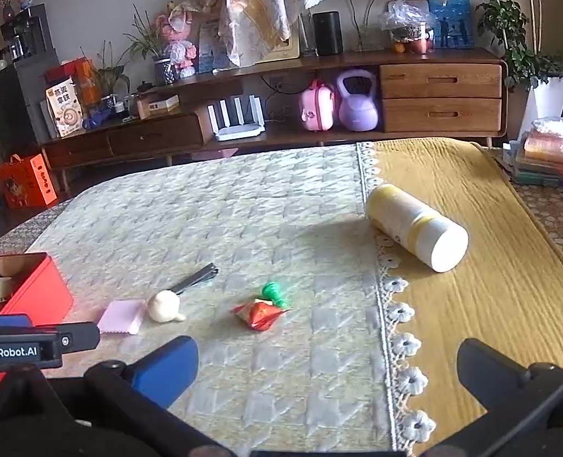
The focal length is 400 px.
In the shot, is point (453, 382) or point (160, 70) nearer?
point (453, 382)

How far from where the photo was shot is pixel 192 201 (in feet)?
1.844

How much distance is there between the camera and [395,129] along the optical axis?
1.589 meters

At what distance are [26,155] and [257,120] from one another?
1.603 meters

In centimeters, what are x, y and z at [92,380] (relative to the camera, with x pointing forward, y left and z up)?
(7.9, 4.3, -3.3)

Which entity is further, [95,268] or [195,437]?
[95,268]

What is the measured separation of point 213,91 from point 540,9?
1561 millimetres

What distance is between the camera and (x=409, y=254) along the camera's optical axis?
0.365 metres

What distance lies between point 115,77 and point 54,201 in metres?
0.827

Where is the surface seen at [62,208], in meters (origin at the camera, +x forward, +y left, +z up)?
(0.683, 0.419, 0.042)

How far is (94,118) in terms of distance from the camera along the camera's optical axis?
2.074m

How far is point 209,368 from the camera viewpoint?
0.952 feet

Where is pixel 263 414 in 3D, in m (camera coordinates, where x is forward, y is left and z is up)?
(0.246, 0.015, -0.122)

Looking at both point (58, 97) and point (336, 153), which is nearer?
point (336, 153)

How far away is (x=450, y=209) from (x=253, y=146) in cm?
169.1

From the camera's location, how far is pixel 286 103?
1.973 metres

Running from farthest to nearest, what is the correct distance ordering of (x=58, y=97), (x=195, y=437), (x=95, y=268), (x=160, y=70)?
(x=58, y=97)
(x=160, y=70)
(x=95, y=268)
(x=195, y=437)

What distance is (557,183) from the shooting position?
0.422 meters

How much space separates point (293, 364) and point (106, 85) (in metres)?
2.398

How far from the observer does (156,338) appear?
1.087 ft

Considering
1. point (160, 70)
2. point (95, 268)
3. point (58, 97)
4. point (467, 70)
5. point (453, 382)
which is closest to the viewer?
point (453, 382)

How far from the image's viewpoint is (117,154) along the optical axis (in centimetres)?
203.2

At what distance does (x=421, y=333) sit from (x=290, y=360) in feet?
0.326
